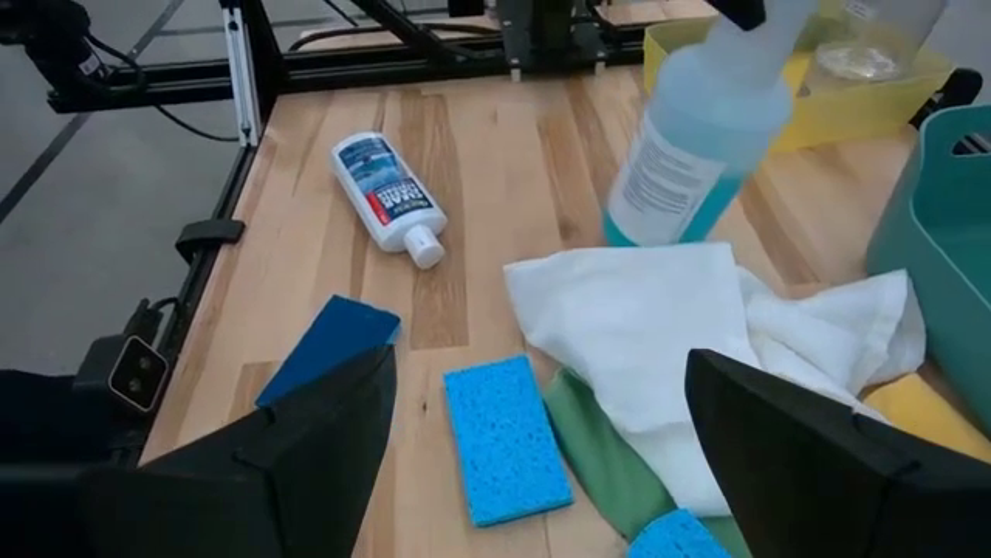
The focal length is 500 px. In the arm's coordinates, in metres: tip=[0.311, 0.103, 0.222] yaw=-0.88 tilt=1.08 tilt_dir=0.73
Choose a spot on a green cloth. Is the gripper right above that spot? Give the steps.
Green cloth: pixel (603, 450)
Spot straight below the gripper: below the image
Offset right in the image ≈ 0.046 m
Offset up in the image ≈ 0.078 m
Image right, in the arm's axes = (cos(yaw), sin(yaw)) = (cos(-0.88), sin(-0.88)) = (0.637, -0.771)
Image up, in the arm's axes = (-sin(yaw), cos(yaw)) = (0.771, 0.637)
Move = offset right × image right + offset up × image up = 0.046 × (0.637, -0.771) + 0.078 × (0.771, 0.637) = (0.089, 0.014) m
New position = tip + move = (0.311, 0.103) + (0.089, 0.014) = (0.400, 0.117) m
Distance to move = √(0.089² + 0.014²) = 0.090 m
Lined up (within 0.02 m)? 0.090 ≥ 0.02, so no
